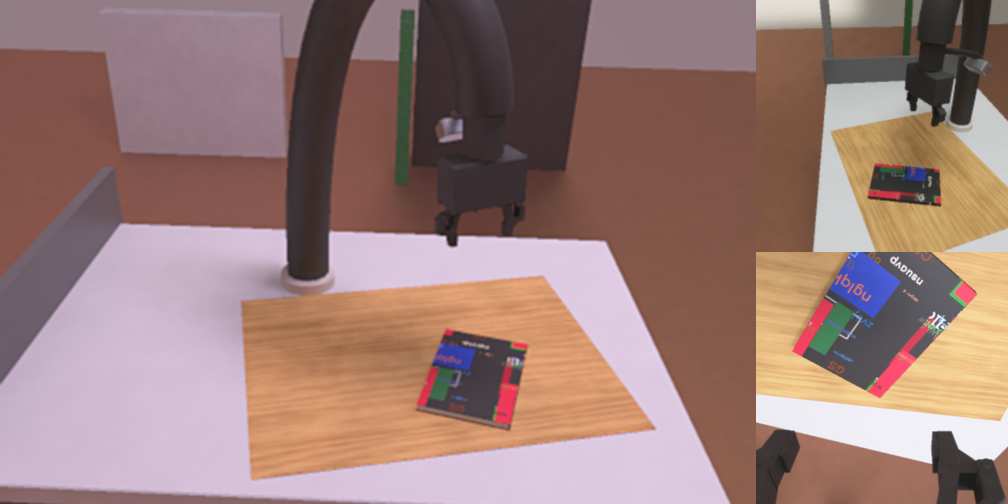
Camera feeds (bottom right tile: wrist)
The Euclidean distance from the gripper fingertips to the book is 190 mm.
